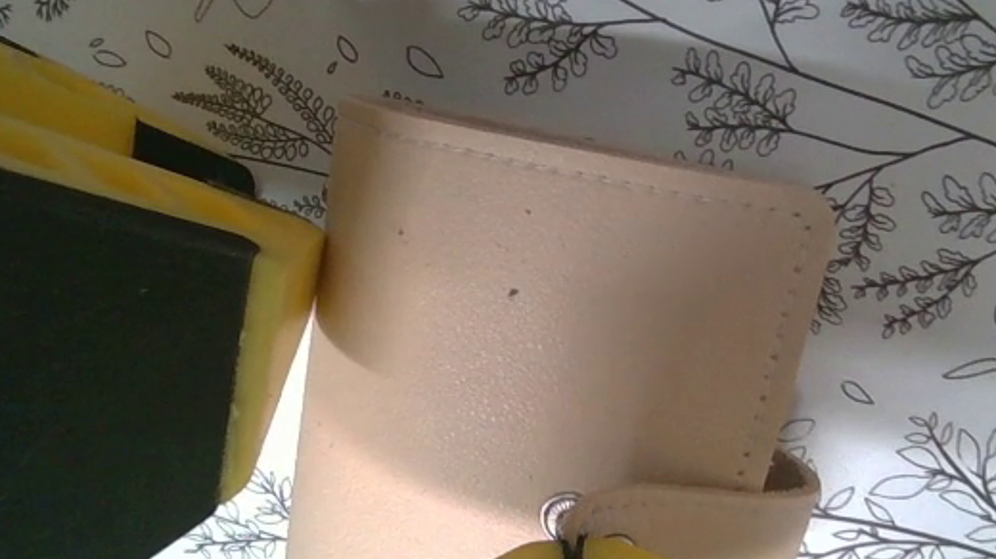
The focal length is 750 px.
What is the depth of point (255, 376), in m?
0.09
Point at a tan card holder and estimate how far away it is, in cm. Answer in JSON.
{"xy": [560, 332], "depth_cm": 9.8}
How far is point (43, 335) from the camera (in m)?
0.07
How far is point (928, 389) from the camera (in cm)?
11.7
